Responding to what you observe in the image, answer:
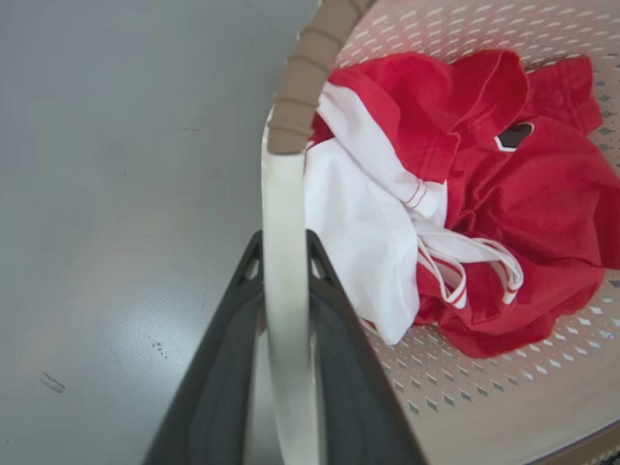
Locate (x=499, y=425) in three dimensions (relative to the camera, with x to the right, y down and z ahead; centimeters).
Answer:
(10.9, 11.1, 19.3)

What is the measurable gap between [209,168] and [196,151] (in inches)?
0.57

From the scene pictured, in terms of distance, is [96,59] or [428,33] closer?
[428,33]

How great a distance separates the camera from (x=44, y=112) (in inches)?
7.03

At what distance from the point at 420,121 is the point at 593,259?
5.64 inches

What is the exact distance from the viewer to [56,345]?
0.684ft

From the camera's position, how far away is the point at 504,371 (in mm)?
222

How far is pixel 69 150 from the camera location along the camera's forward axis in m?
0.188

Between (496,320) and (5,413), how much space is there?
1.156 ft

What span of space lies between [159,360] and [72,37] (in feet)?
0.766

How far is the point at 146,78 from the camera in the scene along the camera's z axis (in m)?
0.194

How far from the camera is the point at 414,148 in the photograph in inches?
7.16

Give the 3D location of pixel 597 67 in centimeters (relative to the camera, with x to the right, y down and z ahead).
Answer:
(18.3, -10.5, 20.7)

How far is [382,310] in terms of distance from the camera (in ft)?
0.594

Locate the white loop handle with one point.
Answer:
(282, 193)

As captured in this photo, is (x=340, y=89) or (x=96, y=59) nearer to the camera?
(x=340, y=89)

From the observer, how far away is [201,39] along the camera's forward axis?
7.88 inches

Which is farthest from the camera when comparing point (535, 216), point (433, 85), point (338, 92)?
point (535, 216)
